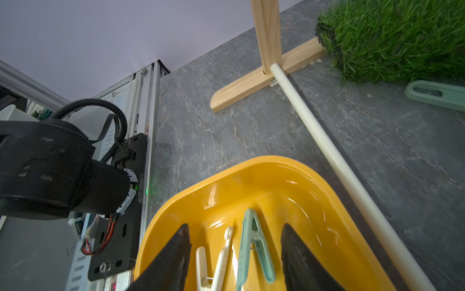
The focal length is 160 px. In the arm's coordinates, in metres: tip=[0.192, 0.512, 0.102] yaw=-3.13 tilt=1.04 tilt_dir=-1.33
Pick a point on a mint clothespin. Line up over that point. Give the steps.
Mint clothespin: at (245, 244)
Spot straight below the gripper: (262, 239)
Offset right in the image ≈ -0.011 m
Offset up in the image ≈ -0.005 m
Image right, in the arm's axes = (cos(yaw), sin(yaw)) = (cos(-3.13), sin(-3.13)) = (-1.000, -0.012)
Image up, in the arm's axes = (-sin(yaw), cos(yaw)) = (0.012, -1.000)
Move = offset right × image right + offset up × image up = -0.011 × (-1.000, -0.012) + (-0.005) × (0.012, -1.000) = (0.011, 0.005) m
Goal = tip + move = (0.192, 0.512) + (0.011, 0.005) = (0.203, 0.517) m
Length of the move = √(0.011² + 0.005²) = 0.012 m
Lined up already (within 0.02 m)? 0.012 < 0.02, so yes
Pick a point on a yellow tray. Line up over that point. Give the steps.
Yellow tray: at (276, 164)
Spot straight below the gripper: (262, 239)
Offset right in the image ≈ 0.027 m
Offset up in the image ≈ 0.048 m
Image right, in the arm's axes = (cos(yaw), sin(yaw)) = (cos(-3.13), sin(-3.13)) = (-1.000, -0.012)
Image up, in the arm's axes = (-sin(yaw), cos(yaw)) = (0.012, -1.000)
Move = offset right × image right + offset up × image up = 0.027 × (-1.000, -0.012) + 0.048 × (0.012, -1.000) = (-0.026, -0.048) m
Goal = tip + move = (0.192, 0.512) + (-0.026, -0.048) = (0.166, 0.464) m
Length of the move = √((-0.026)² + (-0.048)²) = 0.055 m
Lined up already (within 0.02 m)? 0.055 ≥ 0.02, so no
